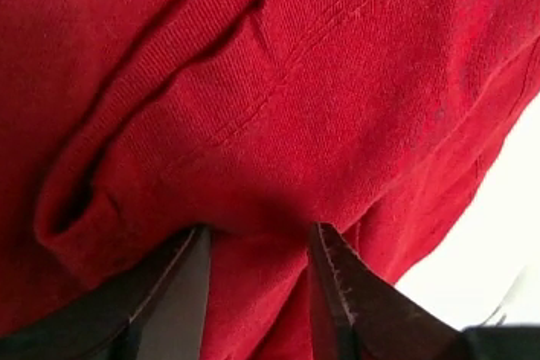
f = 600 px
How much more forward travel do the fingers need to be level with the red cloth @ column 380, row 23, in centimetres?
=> 3.7 centimetres
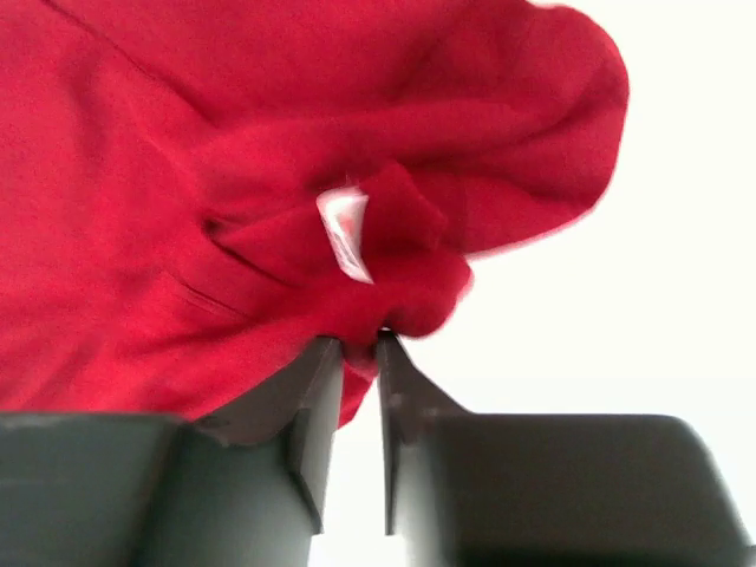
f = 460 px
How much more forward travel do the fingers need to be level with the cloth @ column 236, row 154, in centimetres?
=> 4.9 centimetres
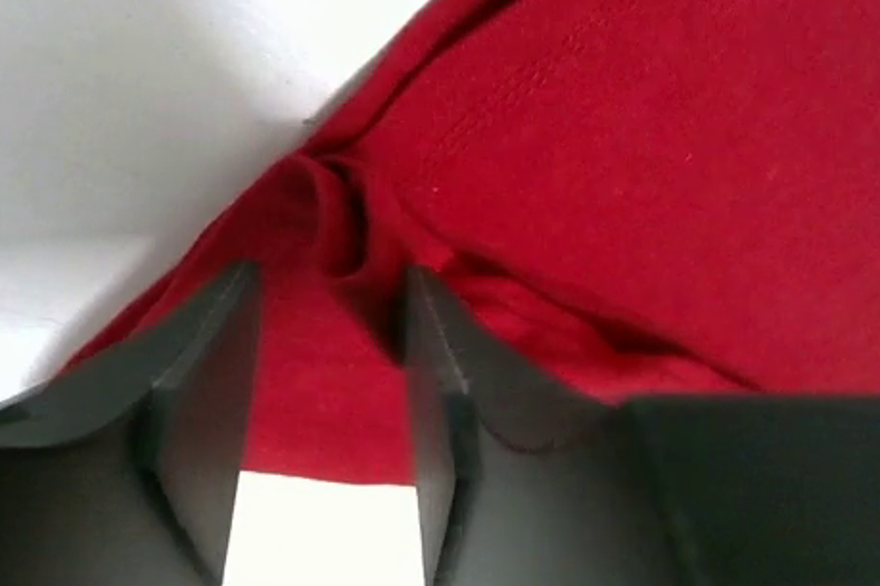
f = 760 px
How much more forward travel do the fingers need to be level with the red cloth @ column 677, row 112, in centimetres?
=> 3.9 centimetres
